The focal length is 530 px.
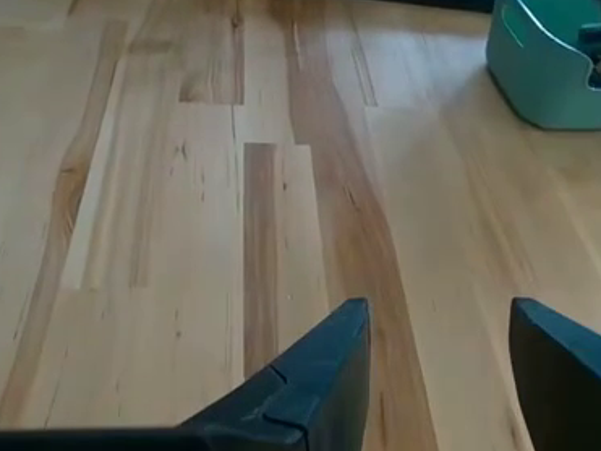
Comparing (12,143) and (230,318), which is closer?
(230,318)

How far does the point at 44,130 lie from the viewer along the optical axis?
0.351 m

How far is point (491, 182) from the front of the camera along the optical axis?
0.358 meters

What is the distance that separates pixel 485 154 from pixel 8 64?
0.333 m

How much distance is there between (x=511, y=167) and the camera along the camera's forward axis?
371mm

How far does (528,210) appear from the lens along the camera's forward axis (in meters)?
0.343

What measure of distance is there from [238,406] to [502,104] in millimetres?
419

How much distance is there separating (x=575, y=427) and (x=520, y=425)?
20.1 centimetres

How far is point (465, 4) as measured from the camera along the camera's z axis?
0.519 meters

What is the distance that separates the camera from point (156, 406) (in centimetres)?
24.4

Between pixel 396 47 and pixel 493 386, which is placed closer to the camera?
pixel 493 386

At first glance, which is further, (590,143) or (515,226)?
(590,143)

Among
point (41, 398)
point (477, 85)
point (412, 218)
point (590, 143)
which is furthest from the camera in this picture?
point (477, 85)

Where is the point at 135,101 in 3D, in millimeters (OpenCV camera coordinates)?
(-107, -83, 378)

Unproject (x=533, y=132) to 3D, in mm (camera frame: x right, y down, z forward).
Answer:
(190, -76, 402)

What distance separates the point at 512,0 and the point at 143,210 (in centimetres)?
31.0

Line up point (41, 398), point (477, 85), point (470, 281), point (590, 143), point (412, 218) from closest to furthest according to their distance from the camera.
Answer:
point (41, 398), point (470, 281), point (412, 218), point (590, 143), point (477, 85)

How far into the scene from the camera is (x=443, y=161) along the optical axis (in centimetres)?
36.8

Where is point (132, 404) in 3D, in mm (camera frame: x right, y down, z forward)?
(-71, 78, 245)

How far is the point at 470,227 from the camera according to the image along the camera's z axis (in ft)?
1.078

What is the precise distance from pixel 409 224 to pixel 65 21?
303 mm

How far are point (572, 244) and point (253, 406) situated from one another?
32.2 cm

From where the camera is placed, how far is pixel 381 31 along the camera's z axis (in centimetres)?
47.7
